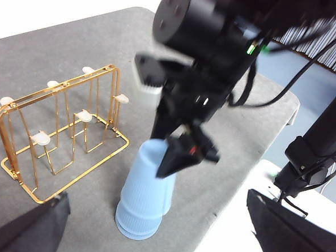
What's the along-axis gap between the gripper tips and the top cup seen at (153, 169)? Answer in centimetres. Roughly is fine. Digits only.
20
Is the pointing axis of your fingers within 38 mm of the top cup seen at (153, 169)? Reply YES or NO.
NO
